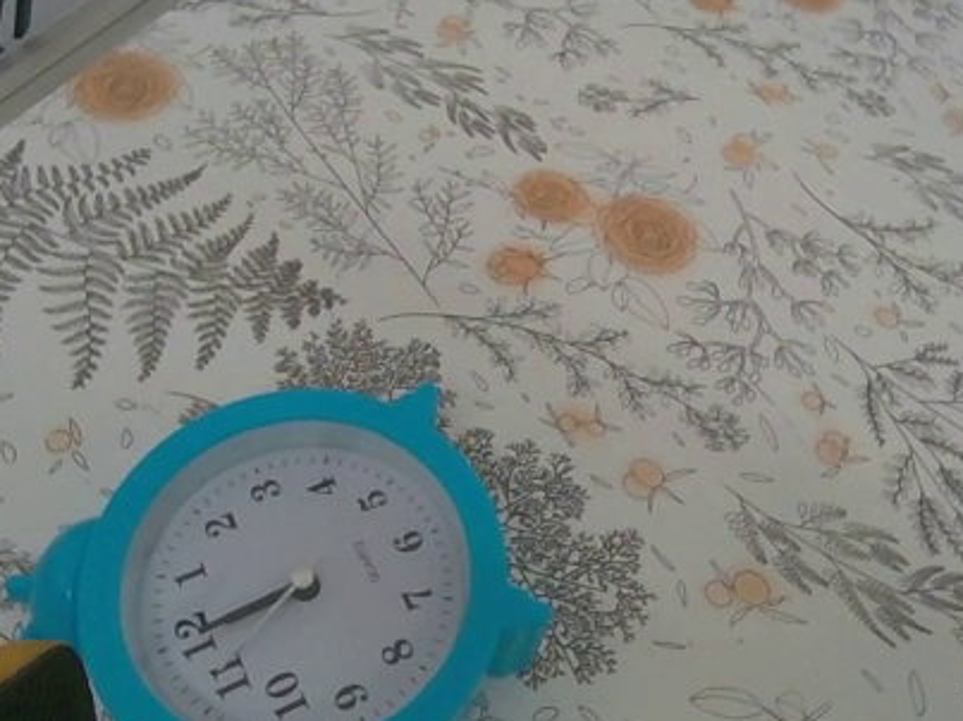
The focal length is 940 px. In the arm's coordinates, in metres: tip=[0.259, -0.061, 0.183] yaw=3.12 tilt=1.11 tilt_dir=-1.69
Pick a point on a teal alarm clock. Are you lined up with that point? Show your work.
Teal alarm clock: pixel (290, 607)
Where the gripper would land if lowered straight down: below the image
Error right in the image ≈ -0.039 m
Error up in the image ≈ 0.063 m
Image right, in the arm's axes = (cos(yaw), sin(yaw)) = (cos(3.12), sin(3.12)) = (-1.000, 0.022)
Image up, in the arm's axes = (-sin(yaw), cos(yaw)) = (-0.022, -1.000)
Move = error right · image right + error up · image up = -0.039 · (-1.000, 0.022) + 0.063 · (-0.022, -1.000) = (0.038, -0.064) m
Goal = tip + move = (0.259, -0.061) + (0.038, -0.064) = (0.297, -0.125) m
Distance to move = √(0.038² + (-0.064)²) = 0.074 m
Lined up (within 0.02 m)? 0.074 ≥ 0.02, so no
